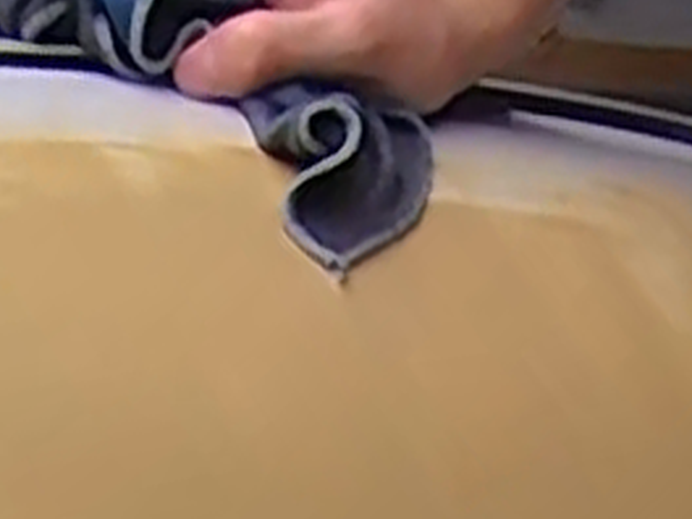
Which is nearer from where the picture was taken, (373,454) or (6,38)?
(373,454)

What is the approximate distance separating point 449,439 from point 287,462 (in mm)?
50

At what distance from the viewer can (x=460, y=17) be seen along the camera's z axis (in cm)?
48.4

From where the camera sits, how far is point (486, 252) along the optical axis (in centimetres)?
43.1

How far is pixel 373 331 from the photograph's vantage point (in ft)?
1.27

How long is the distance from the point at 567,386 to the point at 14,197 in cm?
15.9

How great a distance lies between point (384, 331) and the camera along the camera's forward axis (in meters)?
0.39

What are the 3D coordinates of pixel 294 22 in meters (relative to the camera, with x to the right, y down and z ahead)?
(-0.015, -0.071, 0.450)

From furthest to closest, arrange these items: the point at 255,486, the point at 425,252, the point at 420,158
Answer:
1. the point at 420,158
2. the point at 425,252
3. the point at 255,486

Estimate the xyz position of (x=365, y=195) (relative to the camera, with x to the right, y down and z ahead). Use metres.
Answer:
(0.005, -0.018, 0.421)

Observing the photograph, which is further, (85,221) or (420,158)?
(420,158)

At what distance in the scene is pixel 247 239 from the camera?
389 millimetres

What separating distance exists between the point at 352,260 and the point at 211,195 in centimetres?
4.2

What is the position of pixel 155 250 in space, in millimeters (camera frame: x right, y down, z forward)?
(-47, -2, 375)

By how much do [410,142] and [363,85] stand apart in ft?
0.08

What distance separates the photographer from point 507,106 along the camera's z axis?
553 millimetres

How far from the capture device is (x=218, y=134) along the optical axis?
0.44 metres

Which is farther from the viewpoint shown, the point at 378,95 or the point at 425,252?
the point at 378,95

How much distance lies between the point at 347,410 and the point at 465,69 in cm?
16.5

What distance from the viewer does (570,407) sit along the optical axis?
0.41m

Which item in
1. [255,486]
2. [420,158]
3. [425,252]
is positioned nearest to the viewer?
[255,486]

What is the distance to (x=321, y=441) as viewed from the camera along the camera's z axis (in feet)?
1.18

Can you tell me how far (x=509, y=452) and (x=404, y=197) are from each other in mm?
81
